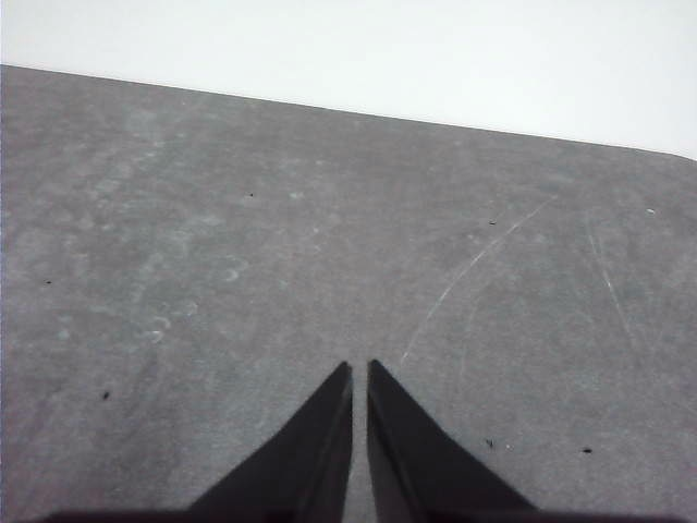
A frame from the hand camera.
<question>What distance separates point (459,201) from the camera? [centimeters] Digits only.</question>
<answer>49.6</answer>
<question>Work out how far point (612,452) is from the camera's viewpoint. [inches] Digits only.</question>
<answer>10.4</answer>
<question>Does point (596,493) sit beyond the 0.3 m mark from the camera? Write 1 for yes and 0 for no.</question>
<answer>0</answer>
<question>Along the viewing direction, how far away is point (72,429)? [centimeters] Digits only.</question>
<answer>23.0</answer>
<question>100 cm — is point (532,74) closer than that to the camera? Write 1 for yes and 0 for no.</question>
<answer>1</answer>
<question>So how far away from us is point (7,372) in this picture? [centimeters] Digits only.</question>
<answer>25.0</answer>
